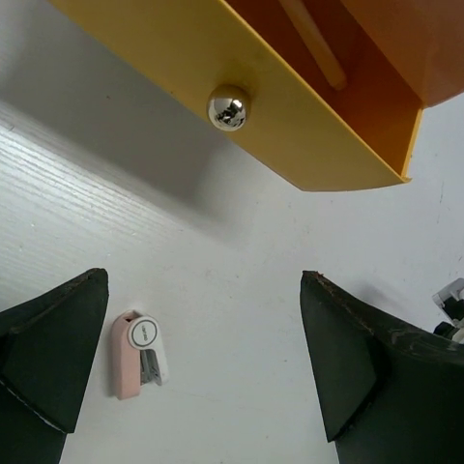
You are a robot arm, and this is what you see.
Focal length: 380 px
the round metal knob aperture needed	2.1 centimeters
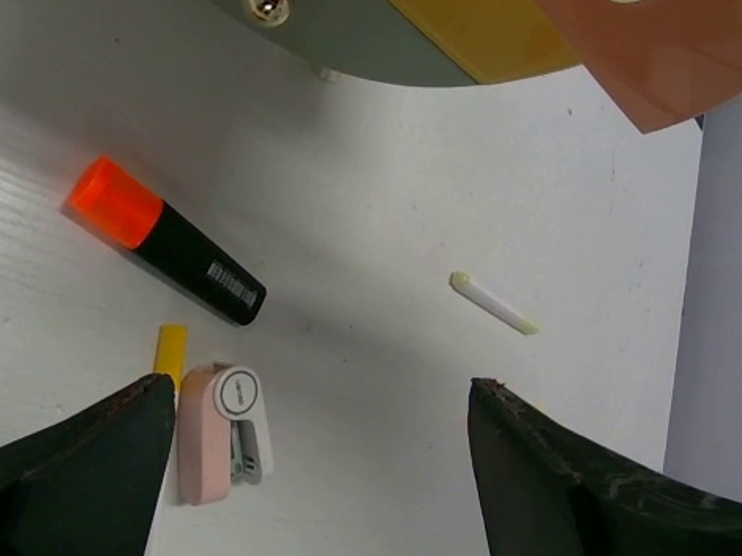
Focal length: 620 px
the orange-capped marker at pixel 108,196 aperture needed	2.6 centimeters
